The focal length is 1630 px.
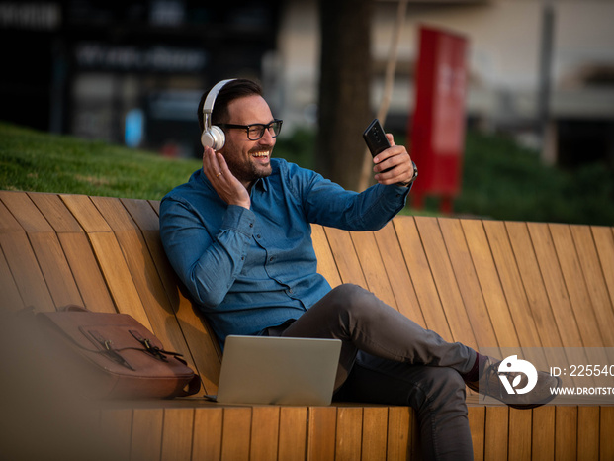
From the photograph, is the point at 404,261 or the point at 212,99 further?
the point at 404,261

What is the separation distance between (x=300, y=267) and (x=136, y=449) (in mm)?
2130

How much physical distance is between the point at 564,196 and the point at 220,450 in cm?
2335

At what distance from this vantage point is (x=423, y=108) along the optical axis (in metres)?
19.8

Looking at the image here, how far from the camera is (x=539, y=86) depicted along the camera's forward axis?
37795 mm

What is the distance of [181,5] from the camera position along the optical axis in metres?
34.9

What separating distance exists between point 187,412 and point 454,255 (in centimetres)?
381

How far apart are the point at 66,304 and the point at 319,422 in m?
1.18

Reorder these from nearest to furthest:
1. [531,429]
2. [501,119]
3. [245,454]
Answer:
[245,454] < [531,429] < [501,119]

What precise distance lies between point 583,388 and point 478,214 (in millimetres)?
16928

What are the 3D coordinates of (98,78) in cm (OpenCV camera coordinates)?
(-441, -321, 3442)

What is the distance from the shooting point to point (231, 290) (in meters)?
6.87

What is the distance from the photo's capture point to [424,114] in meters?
19.8

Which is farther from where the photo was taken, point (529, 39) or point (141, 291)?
point (529, 39)

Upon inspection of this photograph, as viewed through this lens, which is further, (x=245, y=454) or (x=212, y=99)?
(x=212, y=99)

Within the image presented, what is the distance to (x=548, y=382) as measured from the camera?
6.55m

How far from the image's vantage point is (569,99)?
3819 cm

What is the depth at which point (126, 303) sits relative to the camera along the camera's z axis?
22.1 ft

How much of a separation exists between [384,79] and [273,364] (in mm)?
30688

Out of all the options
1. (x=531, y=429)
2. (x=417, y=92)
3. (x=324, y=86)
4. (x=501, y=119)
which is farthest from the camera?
(x=501, y=119)

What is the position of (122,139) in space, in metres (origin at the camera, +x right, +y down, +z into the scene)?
(-3.88, -1.90, 34.23)

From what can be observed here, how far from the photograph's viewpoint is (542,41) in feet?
123

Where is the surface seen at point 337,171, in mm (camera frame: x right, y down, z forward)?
(295, -566, 15670)
